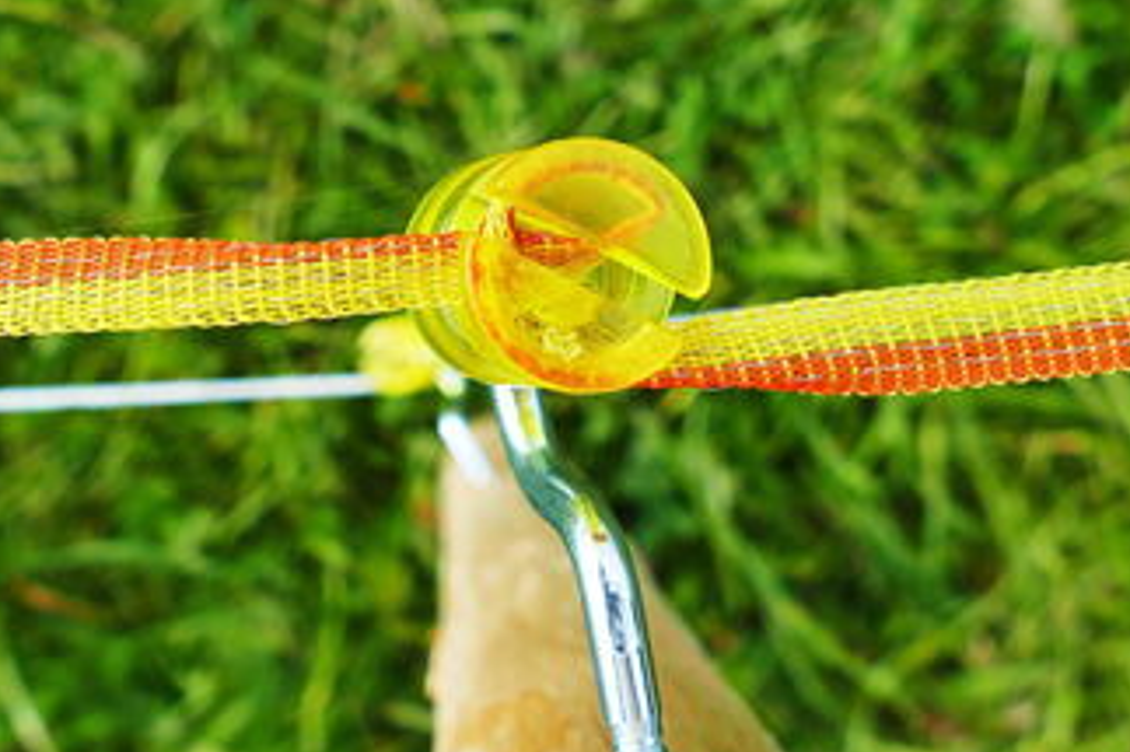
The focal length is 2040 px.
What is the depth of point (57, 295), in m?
0.330
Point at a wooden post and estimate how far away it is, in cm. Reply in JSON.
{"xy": [561, 736], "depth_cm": 34.0}
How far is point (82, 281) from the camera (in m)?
0.331
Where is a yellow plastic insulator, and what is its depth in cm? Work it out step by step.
Location: (565, 264)
Edge pixels: (421, 313), (704, 229)
Size in the image = √((704 - 421)² + (313 - 229)²) = 295 px
Actual size ≈ 4.5 cm
Distance from the camera = focal length × actual size / size in the image = 2040 × 4.5 / 295 = 31.1 cm
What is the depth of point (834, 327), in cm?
34.5
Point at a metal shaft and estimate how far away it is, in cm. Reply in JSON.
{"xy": [599, 603], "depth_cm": 32.2}
